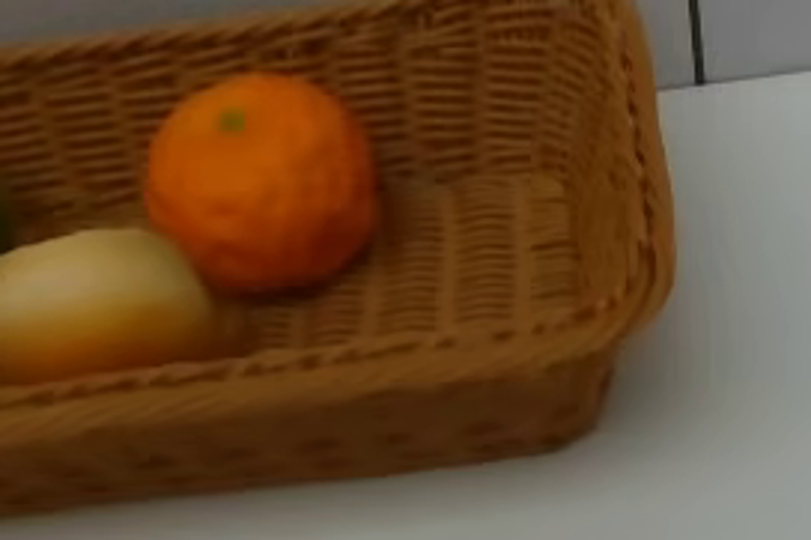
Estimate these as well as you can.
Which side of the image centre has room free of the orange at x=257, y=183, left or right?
Right
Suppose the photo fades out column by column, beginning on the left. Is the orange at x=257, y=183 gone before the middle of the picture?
Yes
